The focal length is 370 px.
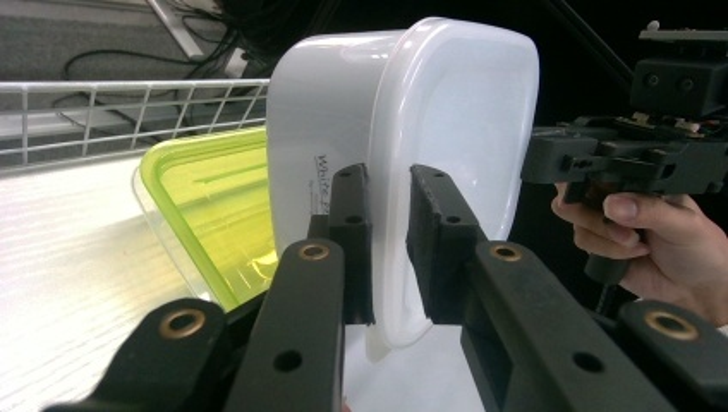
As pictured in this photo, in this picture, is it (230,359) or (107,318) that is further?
(107,318)

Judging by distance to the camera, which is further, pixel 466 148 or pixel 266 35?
pixel 266 35

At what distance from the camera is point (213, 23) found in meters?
1.851

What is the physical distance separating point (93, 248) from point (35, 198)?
3.8cm

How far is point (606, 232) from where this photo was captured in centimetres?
24.0

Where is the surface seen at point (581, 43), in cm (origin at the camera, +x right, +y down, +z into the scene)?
(64.2, -48.1, 109.4)

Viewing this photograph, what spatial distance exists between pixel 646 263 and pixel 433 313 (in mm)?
248

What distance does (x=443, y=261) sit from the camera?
0.083 m

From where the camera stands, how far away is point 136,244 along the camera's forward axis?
0.203 m

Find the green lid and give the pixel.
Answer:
(215, 206)

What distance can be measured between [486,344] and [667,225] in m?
0.205

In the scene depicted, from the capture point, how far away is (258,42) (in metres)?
1.725

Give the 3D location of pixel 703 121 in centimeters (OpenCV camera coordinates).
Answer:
(19.9, -5.0, 21.7)

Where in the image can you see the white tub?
(455, 121)

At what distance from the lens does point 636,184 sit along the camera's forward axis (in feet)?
0.662

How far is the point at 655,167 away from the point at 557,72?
1.141 meters

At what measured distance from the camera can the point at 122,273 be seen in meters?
0.191

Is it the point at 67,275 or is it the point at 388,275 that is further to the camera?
the point at 67,275

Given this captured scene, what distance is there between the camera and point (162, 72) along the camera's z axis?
4.990 feet
